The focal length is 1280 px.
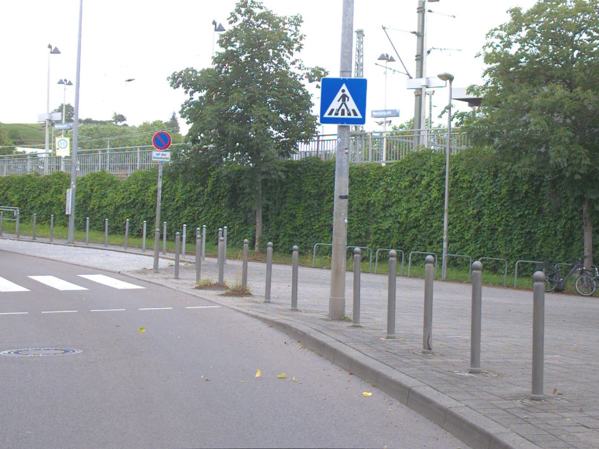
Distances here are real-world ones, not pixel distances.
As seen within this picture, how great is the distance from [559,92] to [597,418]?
90.2ft

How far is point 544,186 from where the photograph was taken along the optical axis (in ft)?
131

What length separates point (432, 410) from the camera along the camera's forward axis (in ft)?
30.6

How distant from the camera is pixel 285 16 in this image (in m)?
45.1

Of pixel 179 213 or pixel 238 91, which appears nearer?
pixel 238 91

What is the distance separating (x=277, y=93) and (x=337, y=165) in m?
3.58

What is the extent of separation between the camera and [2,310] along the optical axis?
18.4m

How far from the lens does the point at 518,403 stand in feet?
30.3

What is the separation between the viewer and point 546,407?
29.6 feet

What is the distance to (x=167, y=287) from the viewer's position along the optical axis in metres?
22.6

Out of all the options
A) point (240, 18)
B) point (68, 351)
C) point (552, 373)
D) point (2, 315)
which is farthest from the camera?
point (240, 18)

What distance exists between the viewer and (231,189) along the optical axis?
48.4m

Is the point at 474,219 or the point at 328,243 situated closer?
the point at 474,219

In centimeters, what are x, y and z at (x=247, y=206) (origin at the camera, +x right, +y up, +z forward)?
(-195, 68, 4808)

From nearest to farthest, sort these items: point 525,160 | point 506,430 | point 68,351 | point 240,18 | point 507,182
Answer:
point 506,430 → point 68,351 → point 525,160 → point 507,182 → point 240,18

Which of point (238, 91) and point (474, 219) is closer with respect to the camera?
point (474, 219)

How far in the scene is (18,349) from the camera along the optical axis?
44.9 ft

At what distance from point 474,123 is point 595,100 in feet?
14.7

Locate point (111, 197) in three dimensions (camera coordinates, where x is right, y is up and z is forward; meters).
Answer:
(-7.71, 1.10, 52.54)

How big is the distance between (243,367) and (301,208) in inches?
1332

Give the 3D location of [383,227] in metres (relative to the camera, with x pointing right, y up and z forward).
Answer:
(2.87, -0.11, 43.63)

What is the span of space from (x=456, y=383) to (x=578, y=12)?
87.0 feet

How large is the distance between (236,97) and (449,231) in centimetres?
871
